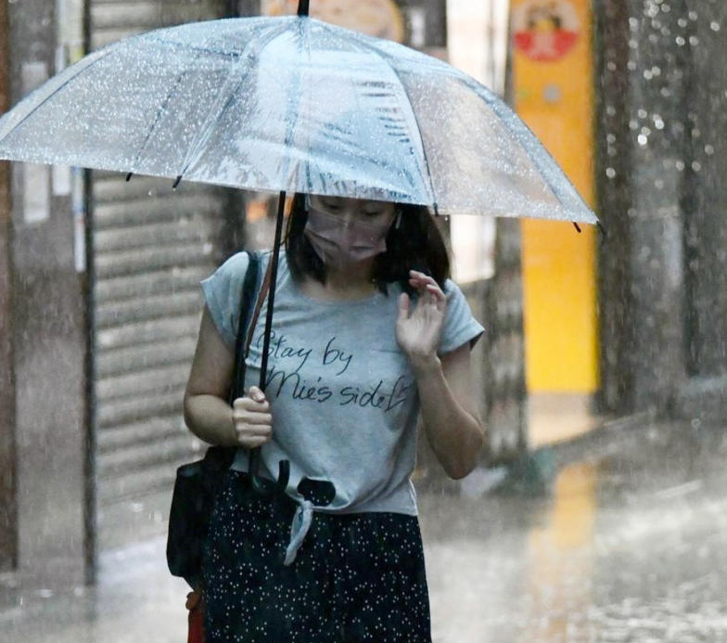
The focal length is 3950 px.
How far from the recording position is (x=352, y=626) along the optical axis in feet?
23.3

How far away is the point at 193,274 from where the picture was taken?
61.0 ft

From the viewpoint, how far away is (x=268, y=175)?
676cm

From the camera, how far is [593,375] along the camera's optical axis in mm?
25961

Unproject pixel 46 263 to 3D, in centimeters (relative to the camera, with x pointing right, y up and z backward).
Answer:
(-122, 23, -1524)

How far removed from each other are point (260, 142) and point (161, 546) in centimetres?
1074

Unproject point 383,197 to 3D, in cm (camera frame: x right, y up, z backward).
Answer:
(3, 21, -676)

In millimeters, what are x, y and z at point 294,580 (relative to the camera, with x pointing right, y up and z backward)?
(-123, -459, -7010)

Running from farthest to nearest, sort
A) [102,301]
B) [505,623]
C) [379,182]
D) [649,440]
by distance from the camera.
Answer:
[649,440], [102,301], [505,623], [379,182]

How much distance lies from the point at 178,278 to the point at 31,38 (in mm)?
3545

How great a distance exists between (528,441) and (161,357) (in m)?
4.47

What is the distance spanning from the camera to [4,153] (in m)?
7.22

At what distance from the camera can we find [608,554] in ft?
56.3

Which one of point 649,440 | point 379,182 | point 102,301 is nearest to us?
point 379,182

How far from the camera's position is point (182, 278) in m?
18.4

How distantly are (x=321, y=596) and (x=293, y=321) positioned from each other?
0.49 m

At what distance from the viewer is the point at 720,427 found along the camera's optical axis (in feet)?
85.4

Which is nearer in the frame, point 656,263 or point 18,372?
point 18,372

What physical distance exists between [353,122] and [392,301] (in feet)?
1.26

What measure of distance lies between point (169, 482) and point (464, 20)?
3.80m

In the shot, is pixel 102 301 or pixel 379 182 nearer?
pixel 379 182

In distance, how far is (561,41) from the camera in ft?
83.5

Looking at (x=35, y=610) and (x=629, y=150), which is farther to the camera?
(x=629, y=150)
